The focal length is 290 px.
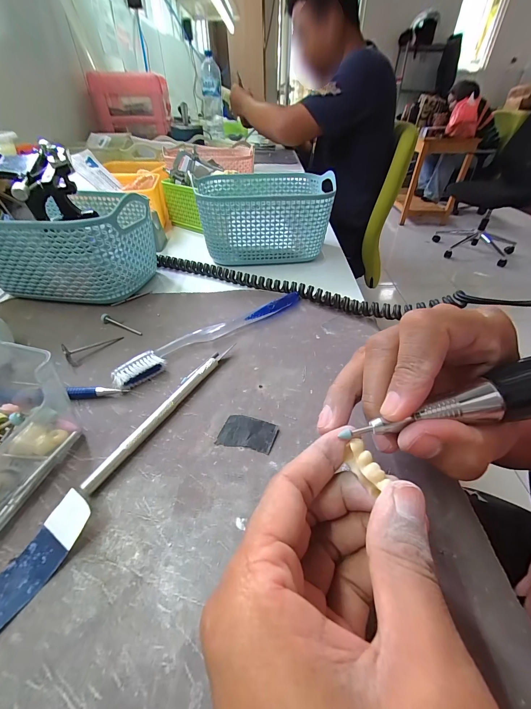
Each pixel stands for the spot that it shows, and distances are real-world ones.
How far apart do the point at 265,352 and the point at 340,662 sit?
191 millimetres

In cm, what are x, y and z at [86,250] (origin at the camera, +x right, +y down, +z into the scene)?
(-15.7, -9.2, 25.3)

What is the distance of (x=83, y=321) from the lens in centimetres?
28.0

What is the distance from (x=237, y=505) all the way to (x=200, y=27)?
9.316 ft

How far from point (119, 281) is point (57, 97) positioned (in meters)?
0.847

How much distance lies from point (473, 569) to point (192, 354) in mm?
213

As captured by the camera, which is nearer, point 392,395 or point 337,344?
point 392,395

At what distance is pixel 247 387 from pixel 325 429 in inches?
3.53

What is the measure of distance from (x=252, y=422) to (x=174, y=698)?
11.8 centimetres

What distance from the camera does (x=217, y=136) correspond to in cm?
134.9

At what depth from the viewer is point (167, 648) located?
0.366ft

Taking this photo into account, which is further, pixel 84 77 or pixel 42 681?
pixel 84 77

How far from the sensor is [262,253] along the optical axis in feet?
1.178

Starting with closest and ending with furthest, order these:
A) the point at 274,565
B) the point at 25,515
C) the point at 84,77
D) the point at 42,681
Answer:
the point at 274,565 < the point at 42,681 < the point at 25,515 < the point at 84,77

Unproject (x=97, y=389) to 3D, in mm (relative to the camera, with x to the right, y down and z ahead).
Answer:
(-118, 25, 203)

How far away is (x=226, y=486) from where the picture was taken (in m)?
0.159

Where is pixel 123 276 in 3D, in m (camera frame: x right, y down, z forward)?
(-0.141, -0.077, 0.285)

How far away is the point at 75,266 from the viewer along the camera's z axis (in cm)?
26.2

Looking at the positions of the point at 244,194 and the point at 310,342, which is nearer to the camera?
the point at 310,342

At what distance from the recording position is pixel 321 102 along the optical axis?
833 millimetres

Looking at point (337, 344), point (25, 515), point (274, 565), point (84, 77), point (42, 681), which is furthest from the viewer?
point (84, 77)

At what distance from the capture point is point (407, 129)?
0.920m

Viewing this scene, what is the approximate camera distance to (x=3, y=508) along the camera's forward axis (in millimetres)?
143
